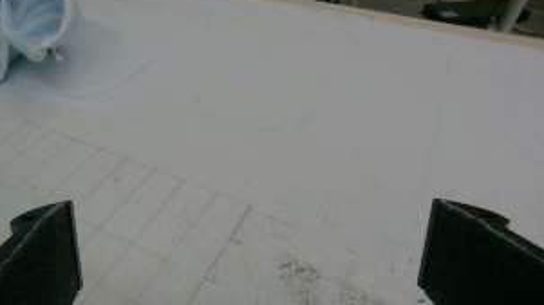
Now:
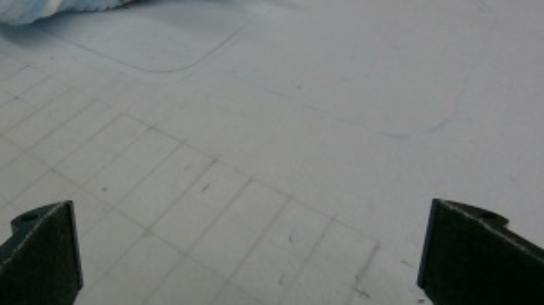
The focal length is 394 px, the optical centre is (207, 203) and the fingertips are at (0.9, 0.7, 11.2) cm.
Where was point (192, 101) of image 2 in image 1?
[108, 118]
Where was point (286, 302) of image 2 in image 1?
[176, 253]
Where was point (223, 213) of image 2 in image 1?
[130, 197]
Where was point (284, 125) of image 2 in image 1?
[183, 129]
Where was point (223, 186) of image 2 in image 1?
[131, 177]
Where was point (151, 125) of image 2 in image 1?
[74, 138]
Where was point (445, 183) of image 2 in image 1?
[306, 160]
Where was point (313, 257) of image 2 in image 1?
[199, 220]
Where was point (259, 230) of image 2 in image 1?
[158, 206]
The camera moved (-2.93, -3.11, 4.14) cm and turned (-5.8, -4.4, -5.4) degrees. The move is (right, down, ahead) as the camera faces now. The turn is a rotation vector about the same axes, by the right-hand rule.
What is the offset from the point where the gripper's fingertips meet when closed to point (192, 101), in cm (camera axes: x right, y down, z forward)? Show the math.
In image 1: (108, 118)
Lens distortion: small
Corrected for the turn = (108, 118) rotated by (5.8, 4.4, 5.4) degrees = (148, 69)
Parallax in x = 148 - 192 = -44 px
Pixels from centre = 148 - 207 = -59 px
Depth = (focal length * move right - pixels from centre * move ahead) / parallax = (394 * (-2.93) - (-59) * 4.14) / (-44) = (-1154.42 - (-244.26)) / (-44) = -910.16 / (-44) = 20.7 cm
Right of the camera = (x - centre x) * depth / focal length = (192 - 207) * 20.7 / 394 = -0.8 cm
Down from the camera = (y - centre y) * depth / focal length = (101 - 203) * 20.7 / 394 = -5.4 cm
Offset = (right, down, depth) - fingertips = (-0.8, -5.4, 20.7) - (0.9, 0.7, 11.2) = (-1.7, -6.1, 9.5) cm
Between the fingers? no
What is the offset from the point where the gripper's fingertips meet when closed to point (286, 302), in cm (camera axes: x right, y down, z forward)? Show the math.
In image 1: (176, 253)
Lens distortion: small
Corrected for the turn = (176, 253) rotated by (5.8, 4.4, 5.4) degrees = (204, 211)
Parallax in y = 211 - 302 = -91 px
Pixels from centre = 211 - 203 = 8 px
Depth = (focal length * move down - pixels from centre * move ahead) / parallax = (394 * (-3.11) - 8 * 4.14) / (-91) = (-1225.34 - 33.12) / (-91) = -1258.46 / (-91) = 13.8 cm
Right of the camera = (x - centre x) * depth / focal length = (286 - 207) * 13.8 / 394 = 2.8 cm
Down from the camera = (y - centre y) * depth / focal length = (302 - 203) * 13.8 / 394 = 3.5 cm
Offset = (right, down, depth) - fingertips = (2.8, 3.5, 13.8) - (0.9, 0.7, 11.2) = (1.9, 2.8, 2.6) cm
Between the fingers? no
